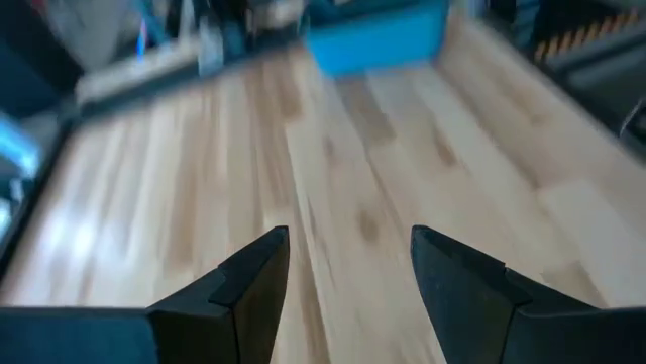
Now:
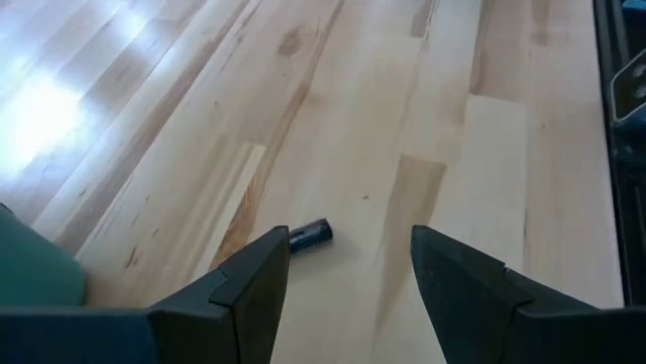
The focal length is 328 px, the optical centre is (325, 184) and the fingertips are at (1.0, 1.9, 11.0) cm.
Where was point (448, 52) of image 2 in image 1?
[487, 165]
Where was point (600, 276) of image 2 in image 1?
out of view
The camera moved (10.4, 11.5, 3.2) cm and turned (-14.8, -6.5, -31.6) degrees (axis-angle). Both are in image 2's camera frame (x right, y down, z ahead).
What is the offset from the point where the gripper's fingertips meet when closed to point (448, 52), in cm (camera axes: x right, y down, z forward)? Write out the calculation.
Match in image 1: (487, 165)
Lens distortion: small
Without the rotation = (487, 165) rotated by (14.8, 6.5, 31.6) degrees = (545, 185)
Shift in y = 185 − 52 = 133 px
Pixels from centre = 185 − 184 = 1 px
Depth = (focal length × move down − pixels from centre × move ahead) / shift = (328 × 11.5 − 1 × 3.2) / 133 = (3772 − 3.2) / 133 = 3768.8 / 133 = 28.3 cm
Right of the camera = (x − centre x) × depth / focal length = (448 − 325) × 28.3 / 328 = 10.6 cm
Down from the camera = (y − centre y) × depth / focal length = (52 − 184) × 28.3 / 328 = -11.4 cm
Offset = (right, down, depth) − fingertips = (10.6, -11.4, 28.3) − (1.0, 1.9, 11.0) = (9.6, -13.3, 17.3) cm
If I closed now, would that point be between the fingertips? no
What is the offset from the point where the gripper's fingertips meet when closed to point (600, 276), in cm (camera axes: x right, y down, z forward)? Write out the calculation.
Match in image 1: out of view, so can't triangulate
Estimated depth ≈ 18.6 cm
Right of the camera ≈ 15.8 cm
Down from the camera ≈ 5.3 cm
Offset = (right, down, depth) − fingertips = (15.8, 5.3, 18.6) − (1.0, 1.9, 11.0) = (14.8, 3.4, 7.6) cm
If I closed now, would that point be between the fingertips? no
